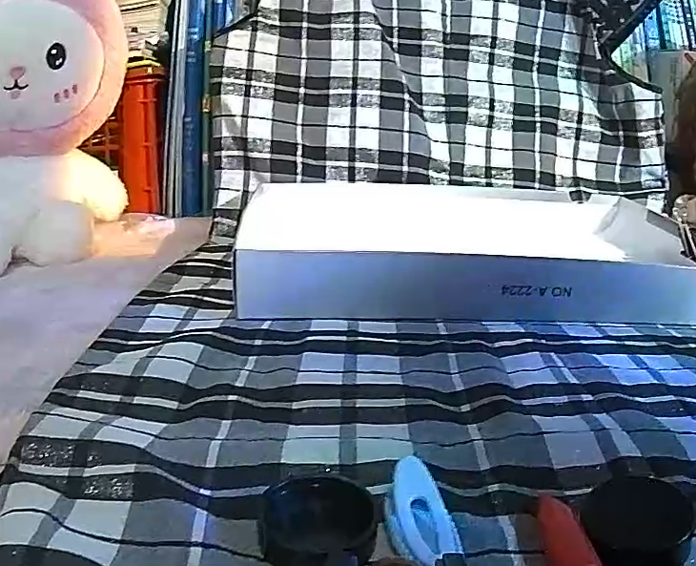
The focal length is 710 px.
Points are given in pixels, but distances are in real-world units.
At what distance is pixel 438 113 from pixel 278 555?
0.475 metres

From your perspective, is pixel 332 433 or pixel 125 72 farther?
pixel 125 72

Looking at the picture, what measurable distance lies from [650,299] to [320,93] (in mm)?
326

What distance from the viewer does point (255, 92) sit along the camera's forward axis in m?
0.564

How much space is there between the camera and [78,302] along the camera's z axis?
393mm

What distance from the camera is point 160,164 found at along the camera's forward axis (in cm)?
61.9

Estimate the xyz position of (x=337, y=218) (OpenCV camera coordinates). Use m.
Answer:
(-0.009, -0.051, 0.556)

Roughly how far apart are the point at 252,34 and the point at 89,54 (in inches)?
5.90

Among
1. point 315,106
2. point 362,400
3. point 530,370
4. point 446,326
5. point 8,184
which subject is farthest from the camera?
point 315,106

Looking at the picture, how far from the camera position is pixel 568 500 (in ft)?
0.665

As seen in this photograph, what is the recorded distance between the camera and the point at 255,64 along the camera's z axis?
1.866ft

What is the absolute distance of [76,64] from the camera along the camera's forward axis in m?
0.465

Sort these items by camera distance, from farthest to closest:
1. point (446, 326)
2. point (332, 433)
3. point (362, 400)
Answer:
point (446, 326) > point (362, 400) > point (332, 433)

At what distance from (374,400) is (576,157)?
1.377 ft

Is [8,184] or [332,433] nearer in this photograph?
[332,433]

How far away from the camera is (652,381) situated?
0.283 meters

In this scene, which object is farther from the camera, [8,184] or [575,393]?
[8,184]

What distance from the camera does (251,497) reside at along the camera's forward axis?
203 mm

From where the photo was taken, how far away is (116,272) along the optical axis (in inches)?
17.73

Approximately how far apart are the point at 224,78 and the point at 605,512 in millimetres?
475

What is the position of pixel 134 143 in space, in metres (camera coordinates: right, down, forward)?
(-0.184, -0.124, 0.592)

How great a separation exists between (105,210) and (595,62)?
445 millimetres

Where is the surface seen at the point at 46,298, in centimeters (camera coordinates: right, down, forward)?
(-18.1, 0.4, 40.2)
